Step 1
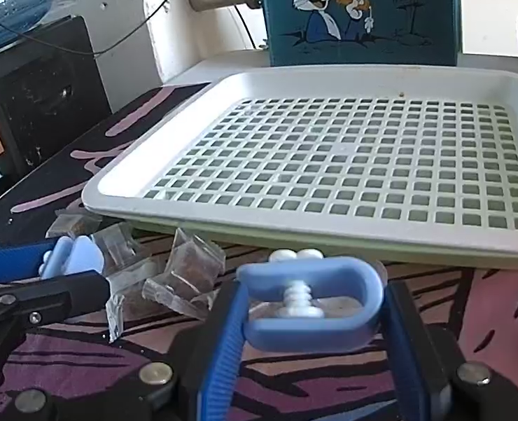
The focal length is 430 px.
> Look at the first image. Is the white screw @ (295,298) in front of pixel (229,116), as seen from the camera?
Yes
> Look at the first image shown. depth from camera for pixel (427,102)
36.3 cm
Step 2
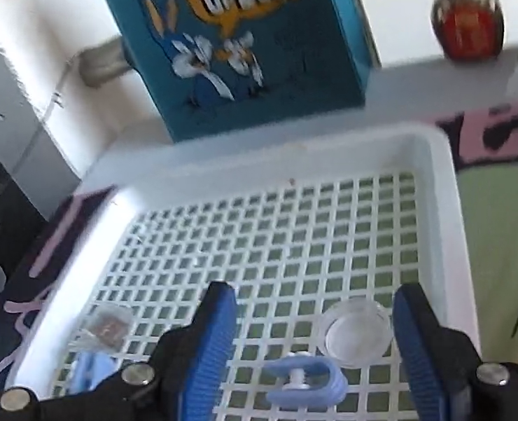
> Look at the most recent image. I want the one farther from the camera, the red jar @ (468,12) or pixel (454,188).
The red jar @ (468,12)
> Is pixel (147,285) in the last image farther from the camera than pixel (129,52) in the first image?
No
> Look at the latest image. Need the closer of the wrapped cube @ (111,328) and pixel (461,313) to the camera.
Pixel (461,313)
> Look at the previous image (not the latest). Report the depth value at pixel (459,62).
48.7 cm
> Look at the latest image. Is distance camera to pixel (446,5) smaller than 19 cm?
No
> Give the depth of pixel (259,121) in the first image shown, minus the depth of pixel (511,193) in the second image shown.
13.1 cm
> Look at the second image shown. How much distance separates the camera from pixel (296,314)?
25.8 cm
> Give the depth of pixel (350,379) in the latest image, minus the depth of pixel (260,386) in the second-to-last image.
3.0 cm
